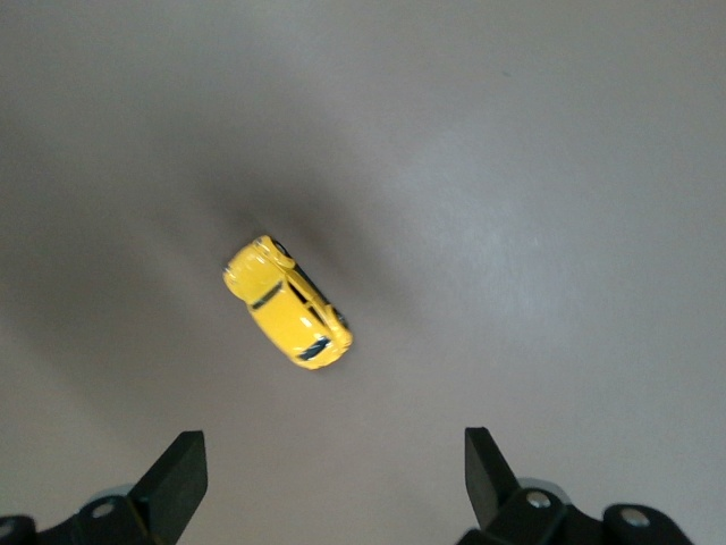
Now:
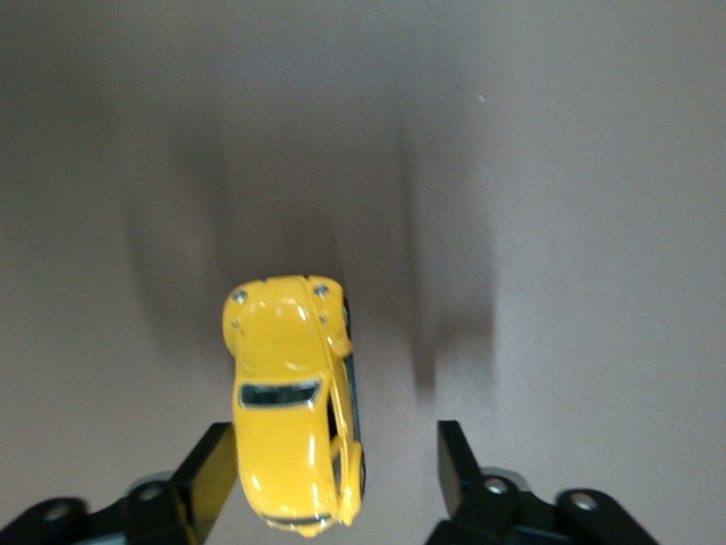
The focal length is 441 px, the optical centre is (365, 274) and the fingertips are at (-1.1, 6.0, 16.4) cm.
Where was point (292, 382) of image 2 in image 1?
[268, 289]
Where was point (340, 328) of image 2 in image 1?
[277, 252]
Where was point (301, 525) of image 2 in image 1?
[315, 355]
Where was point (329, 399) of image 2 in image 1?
[291, 285]
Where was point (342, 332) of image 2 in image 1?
[279, 254]
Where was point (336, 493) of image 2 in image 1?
[323, 325]
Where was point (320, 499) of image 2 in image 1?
[315, 330]
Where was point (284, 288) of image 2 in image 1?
[244, 253]
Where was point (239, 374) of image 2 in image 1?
[246, 299]
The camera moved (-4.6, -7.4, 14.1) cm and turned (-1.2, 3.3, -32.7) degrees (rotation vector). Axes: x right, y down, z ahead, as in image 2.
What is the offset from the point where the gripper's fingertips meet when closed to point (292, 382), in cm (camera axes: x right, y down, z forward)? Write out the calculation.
Same point in image 1: (268, 289)
Lens distortion: small
Without the rotation = (268, 289) rotated by (1.2, -3.3, 32.7) degrees = (252, 218)
Shift in y = 218 − 382 = -164 px
Pixels from centre = 218 − 274 = -56 px
Depth = (focal length × move down − pixels from centre × move ahead) / shift = (441 × (-7.4) − (-56) × 14.1) / (-164) = (-3263.4 − (-789.6)) / (-164) = -2473.8 / (-164) = 15.1 cm
Right of the camera = (x − centre x) × depth / focal length = (292 − 365) × 15.1 / 441 = -2.5 cm
Down from the camera = (y − centre y) × depth / focal length = (382 − 274) × 15.1 / 441 = 3.7 cm
Offset = (right, down, depth) − fingertips = (-2.5, 3.7, 15.1) − (-1.1, 6.0, 16.4) = (-1.4, -2.3, -1.3) cm
Would closing now pinch that exact spot? no
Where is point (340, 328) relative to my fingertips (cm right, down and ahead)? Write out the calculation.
Same point in image 1: (277, 252)
Lens distortion: small
Without the rotation = (277, 252) rotated by (1.2, -3.3, 32.7) degrees = (280, 191)
Shift in y = 191 − 328 = -137 px
Pixels from centre = 191 − 274 = -83 px
Depth = (focal length × move down − pixels from centre × move ahead) / shift = (441 × (-7.4) − (-83) × 14.1) / (-137) = (-3263.4 − (-1170.3)) / (-137) = -2093.1 / (-137) = 15.3 cm
Right of the camera = (x − centre x) × depth / focal length = (340 − 365) × 15.3 / 441 = -0.9 cm
Down from the camera = (y − centre y) × depth / focal length = (328 − 274) × 15.3 / 441 = 1.9 cm
Offset = (right, down, depth) − fingertips = (-0.9, 1.9, 15.3) − (-1.1, 6.0, 16.4) = (0.2, -4.1, -1.1) cm
Would closing now pinch that exact spot? no
